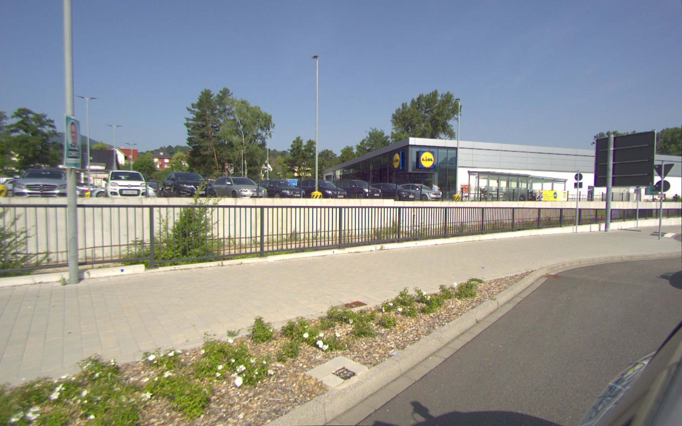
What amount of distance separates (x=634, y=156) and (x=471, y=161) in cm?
2255

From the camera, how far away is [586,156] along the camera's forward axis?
48.1 m

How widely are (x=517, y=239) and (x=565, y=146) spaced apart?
40588 millimetres

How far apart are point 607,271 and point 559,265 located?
1.00 m

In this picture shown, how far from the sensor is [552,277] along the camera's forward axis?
26.0ft

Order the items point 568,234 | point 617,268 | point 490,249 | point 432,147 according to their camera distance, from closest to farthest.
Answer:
point 617,268 → point 490,249 → point 568,234 → point 432,147

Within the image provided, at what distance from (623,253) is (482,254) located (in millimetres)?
5218

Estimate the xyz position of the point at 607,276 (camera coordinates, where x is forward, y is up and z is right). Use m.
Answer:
(8.10, -1.48, 6.23)

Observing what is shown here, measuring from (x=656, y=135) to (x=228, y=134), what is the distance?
245 feet

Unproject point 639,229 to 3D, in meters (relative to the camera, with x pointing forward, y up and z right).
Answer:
(22.22, -1.25, 19.08)

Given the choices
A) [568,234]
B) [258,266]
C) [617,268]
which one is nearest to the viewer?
[258,266]

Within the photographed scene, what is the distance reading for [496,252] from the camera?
1076 cm

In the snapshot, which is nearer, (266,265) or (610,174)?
(266,265)

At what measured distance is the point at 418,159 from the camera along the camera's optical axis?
4062 centimetres

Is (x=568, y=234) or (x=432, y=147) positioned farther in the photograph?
(x=432, y=147)

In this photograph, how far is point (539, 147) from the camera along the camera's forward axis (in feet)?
149

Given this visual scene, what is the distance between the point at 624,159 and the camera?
20.5 m

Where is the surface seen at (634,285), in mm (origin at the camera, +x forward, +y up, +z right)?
(7136, -1495, 6032)

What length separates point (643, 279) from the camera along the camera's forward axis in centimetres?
787

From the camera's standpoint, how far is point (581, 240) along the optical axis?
582 inches

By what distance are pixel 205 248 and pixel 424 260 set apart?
7.80 metres

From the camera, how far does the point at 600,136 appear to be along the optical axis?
71.3 feet

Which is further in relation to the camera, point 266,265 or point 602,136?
point 602,136
